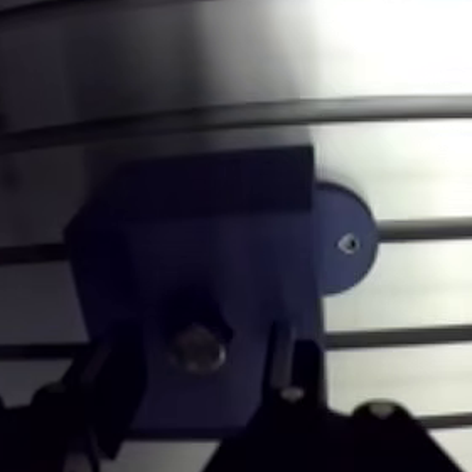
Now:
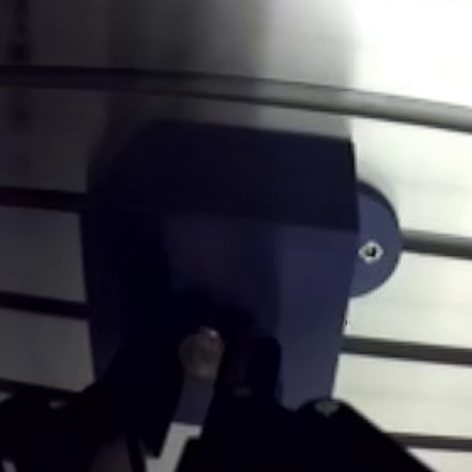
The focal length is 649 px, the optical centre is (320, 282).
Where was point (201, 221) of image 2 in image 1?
[174, 249]
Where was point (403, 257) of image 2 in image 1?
[382, 247]
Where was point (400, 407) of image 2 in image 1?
[414, 391]
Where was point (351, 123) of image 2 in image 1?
[311, 131]
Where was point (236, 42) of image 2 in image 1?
[189, 77]
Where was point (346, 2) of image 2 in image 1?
[282, 20]
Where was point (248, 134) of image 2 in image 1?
[212, 157]
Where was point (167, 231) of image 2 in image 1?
[146, 264]
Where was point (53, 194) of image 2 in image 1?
[52, 246]
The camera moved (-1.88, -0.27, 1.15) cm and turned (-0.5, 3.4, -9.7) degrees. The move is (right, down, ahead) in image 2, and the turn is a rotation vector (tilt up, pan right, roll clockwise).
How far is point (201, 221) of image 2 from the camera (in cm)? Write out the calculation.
Same point in image 1: (174, 249)
Lens distortion: small
With the camera's turn undone = (174, 249) rotated by (0.5, -3.4, 9.7) degrees = (141, 215)
Parallax in x = 141 - 201 = -60 px
Pixels from centre = 141 - 320 = -179 px
Depth = (focal length · move right - pixels from centre · move ahead) / parallax = (649 · (-1.88) - (-179) · 1.15) / (-60) = (-1220.12 - (-205.85)) / (-60) = -1014.27 / (-60) = 16.9 cm
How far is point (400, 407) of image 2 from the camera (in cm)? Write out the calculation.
Same point in image 1: (414, 391)
Lens distortion: small
With the camera's turn undone = (414, 391) rotated by (0.5, -3.4, 9.7) degrees = (356, 396)
Parallax in x = 356 - 400 = -44 px
Pixels from centre = 356 - 320 = 36 px
Depth = (focal length · move right - pixels from centre · move ahead) / parallax = (649 · (-1.88) - 36 · 1.15) / (-44) = (-1220.12 - 41.4) / (-44) = -1261.52 / (-44) = 28.7 cm
